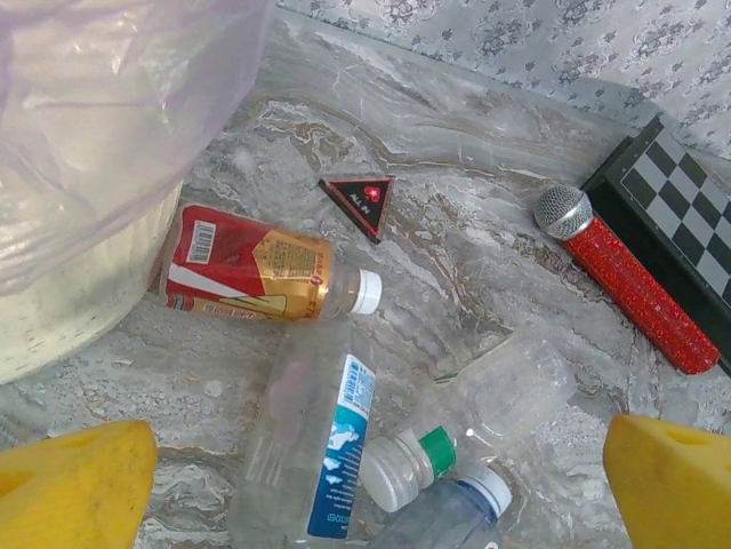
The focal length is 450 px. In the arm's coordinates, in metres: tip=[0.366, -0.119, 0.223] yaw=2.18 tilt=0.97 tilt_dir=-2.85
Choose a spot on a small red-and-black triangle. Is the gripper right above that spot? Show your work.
Small red-and-black triangle: at (358, 201)
Spot straight below the gripper: (239, 475)
Offset right in the picture ≈ 0.069 m
Offset up in the picture ≈ 0.204 m
Picture right, in the arm's axes = (cos(yaw), sin(yaw)) = (cos(2.18), sin(2.18)) = (-0.572, 0.820)
Picture up, in the arm's axes = (-sin(yaw), cos(yaw)) = (-0.820, -0.572)
Move = offset right * picture right + offset up * picture up = 0.069 * (-0.572, 0.820) + 0.204 * (-0.820, -0.572) = (-0.207, -0.060) m
New position = tip + move = (0.366, -0.119) + (-0.207, -0.060) = (0.159, -0.179) m
Distance to move = sqrt((-0.207)^2 + (-0.060)^2) = 0.216 m
Lined up (within 0.02 m)? 0.216 >= 0.02, so no
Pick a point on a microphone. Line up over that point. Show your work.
Microphone: at (624, 273)
Spot straight below the gripper: (239, 475)
Offset right in the picture ≈ 0.330 m
Offset up in the picture ≈ 0.178 m
Picture right, in the arm's axes = (cos(yaw), sin(yaw)) = (cos(2.18), sin(2.18)) = (-0.572, 0.820)
Picture up, in the arm's axes = (-sin(yaw), cos(yaw)) = (-0.820, -0.572)
Move = offset right * picture right + offset up * picture up = 0.330 * (-0.572, 0.820) + 0.178 * (-0.820, -0.572) = (-0.335, 0.169) m
New position = tip + move = (0.366, -0.119) + (-0.335, 0.169) = (0.031, 0.050) m
Distance to move = sqrt((-0.335)^2 + 0.169^2) = 0.375 m
Lined up already (within 0.02 m)? 0.375 >= 0.02, so no
